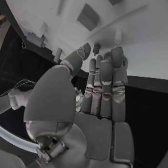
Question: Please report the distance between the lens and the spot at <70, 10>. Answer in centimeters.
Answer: approximately 6.1 centimeters

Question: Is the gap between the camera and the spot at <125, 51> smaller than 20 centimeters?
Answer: yes

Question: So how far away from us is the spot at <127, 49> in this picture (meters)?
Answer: approximately 0.096 meters

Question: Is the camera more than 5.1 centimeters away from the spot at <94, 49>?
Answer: yes

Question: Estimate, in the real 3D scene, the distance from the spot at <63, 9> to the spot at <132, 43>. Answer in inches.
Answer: approximately 4.7 inches

